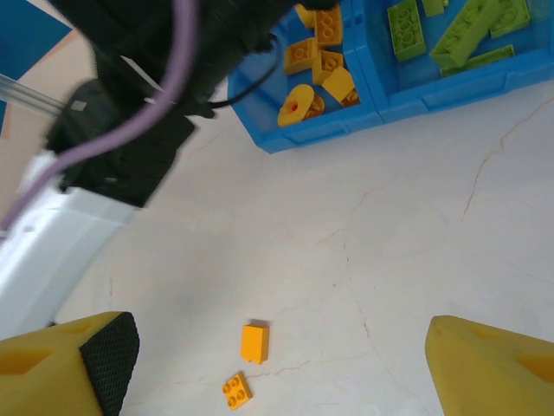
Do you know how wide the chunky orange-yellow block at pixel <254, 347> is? 3.3 cm
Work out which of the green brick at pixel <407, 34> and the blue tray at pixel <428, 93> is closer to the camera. the blue tray
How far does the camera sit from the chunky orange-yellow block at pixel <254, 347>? 40.8 cm
